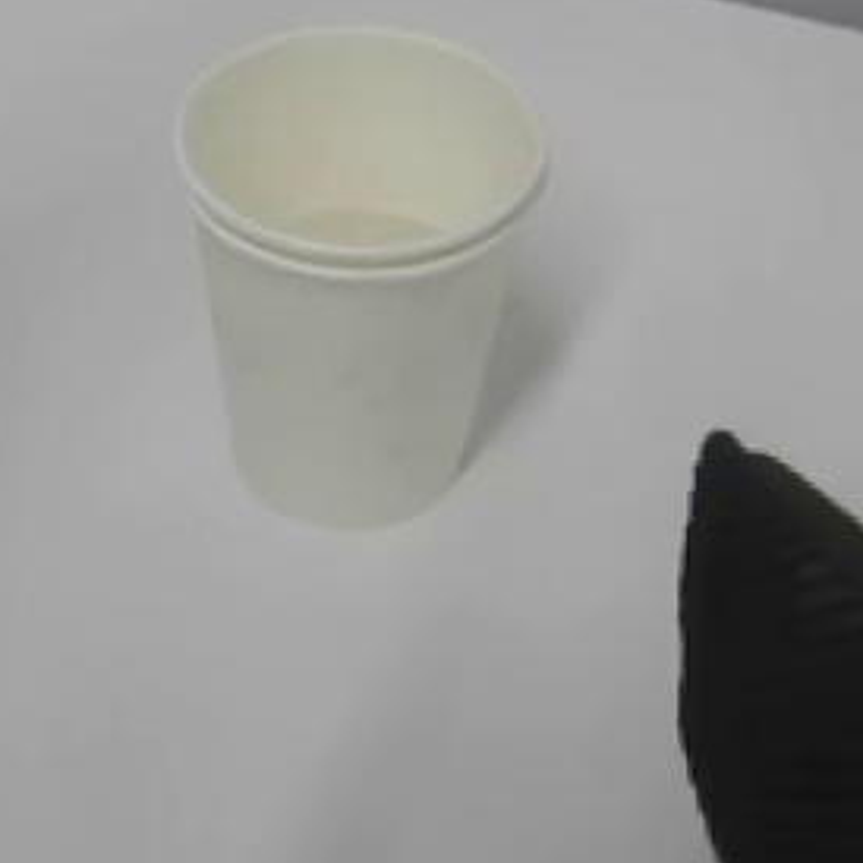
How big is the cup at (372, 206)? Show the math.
Real size: about 10.4 cm
Edges: (340, 31), (427, 505)
Apparent size = sqrt((427 - 340)^2 + (505 - 31)^2) = 482 px
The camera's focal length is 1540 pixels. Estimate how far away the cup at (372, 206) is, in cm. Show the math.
Distance = focal length * real size / apparent size = 1540 * 10.4 / 482 = 33.2 cm
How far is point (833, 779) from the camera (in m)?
0.093
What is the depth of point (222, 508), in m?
0.343
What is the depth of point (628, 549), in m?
0.334
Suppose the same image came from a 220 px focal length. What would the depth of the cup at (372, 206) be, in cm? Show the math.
Distance = focal length * real size / apparent size = 220 * 10.4 / 482 = 4.7 cm
